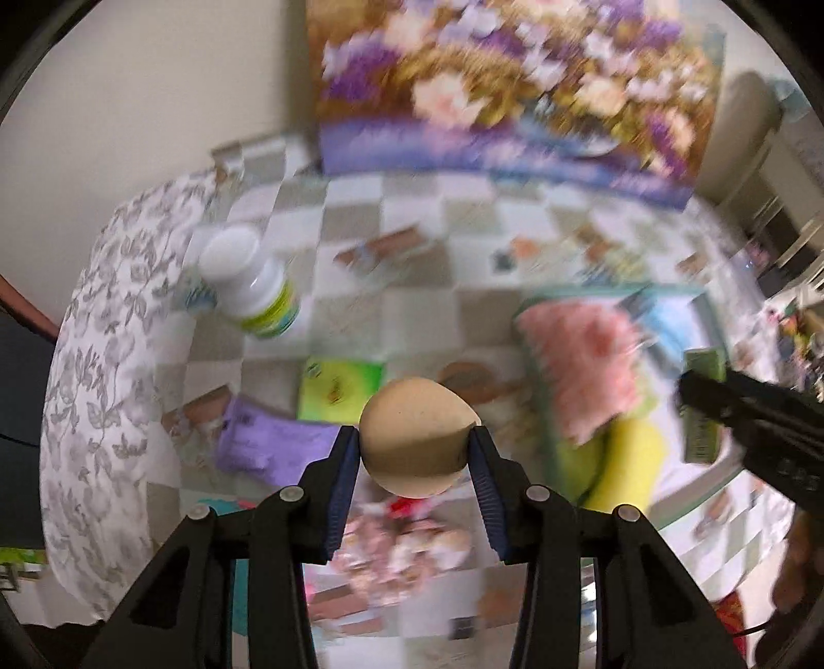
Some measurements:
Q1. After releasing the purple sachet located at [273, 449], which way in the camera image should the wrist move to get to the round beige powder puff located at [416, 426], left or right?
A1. right

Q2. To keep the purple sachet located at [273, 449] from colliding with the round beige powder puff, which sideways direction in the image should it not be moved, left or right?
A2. right

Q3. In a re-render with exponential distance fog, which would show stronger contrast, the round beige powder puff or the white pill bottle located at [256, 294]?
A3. the round beige powder puff

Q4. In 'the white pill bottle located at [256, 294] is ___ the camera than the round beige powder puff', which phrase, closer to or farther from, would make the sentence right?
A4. farther from

